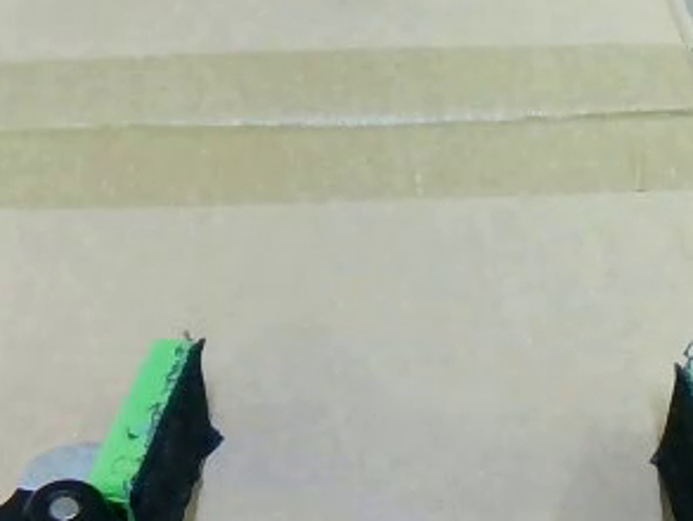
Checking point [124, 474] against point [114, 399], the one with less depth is point [124, 474].
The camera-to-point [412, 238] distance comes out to 178 millimeters.
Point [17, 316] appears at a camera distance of 165 millimeters.
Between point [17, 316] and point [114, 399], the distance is 28 millimeters.
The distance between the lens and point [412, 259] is 175 millimeters.
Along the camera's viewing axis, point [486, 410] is 153 millimeters out.
